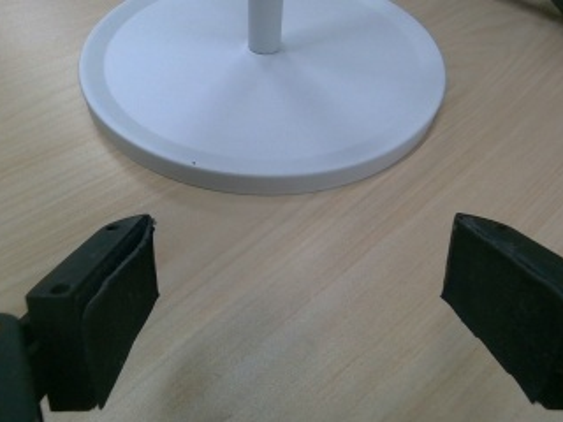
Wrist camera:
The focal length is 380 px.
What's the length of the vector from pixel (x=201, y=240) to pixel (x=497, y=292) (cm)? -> I get 11.0 cm.
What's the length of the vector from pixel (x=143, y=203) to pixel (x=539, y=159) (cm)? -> I get 19.6 cm.
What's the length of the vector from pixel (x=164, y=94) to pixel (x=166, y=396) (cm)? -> I get 14.3 cm.
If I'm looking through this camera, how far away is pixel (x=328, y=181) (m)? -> The depth is 0.175 m.
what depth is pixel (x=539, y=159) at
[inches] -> It's 7.8 in away.
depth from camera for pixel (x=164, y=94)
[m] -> Looks like 0.195 m.
